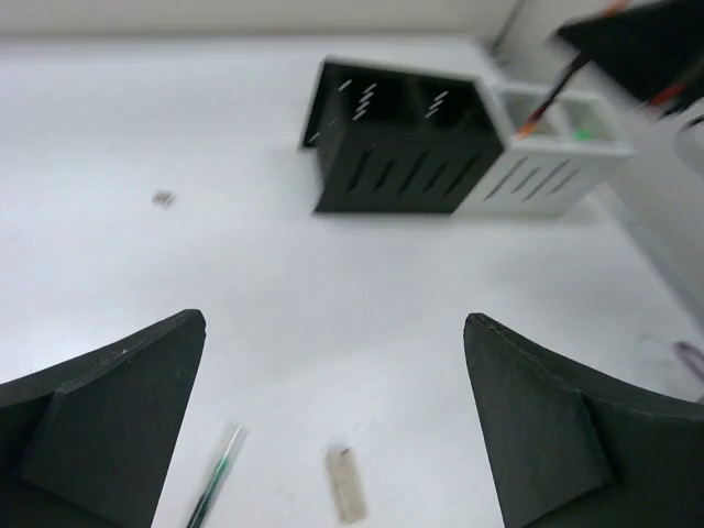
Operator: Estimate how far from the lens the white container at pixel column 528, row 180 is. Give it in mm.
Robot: It's 517mm away.
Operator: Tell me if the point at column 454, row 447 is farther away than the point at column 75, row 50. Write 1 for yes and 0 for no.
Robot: 0
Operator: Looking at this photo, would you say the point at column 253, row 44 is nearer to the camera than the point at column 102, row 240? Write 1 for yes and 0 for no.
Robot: 0
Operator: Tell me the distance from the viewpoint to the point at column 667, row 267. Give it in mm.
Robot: About 638mm.
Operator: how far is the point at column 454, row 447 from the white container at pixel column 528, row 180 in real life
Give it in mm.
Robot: It's about 320mm.
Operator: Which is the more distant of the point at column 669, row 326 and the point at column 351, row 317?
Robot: The point at column 669, row 326 is the more distant one.
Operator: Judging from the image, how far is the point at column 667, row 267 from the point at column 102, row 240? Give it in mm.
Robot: Around 751mm.
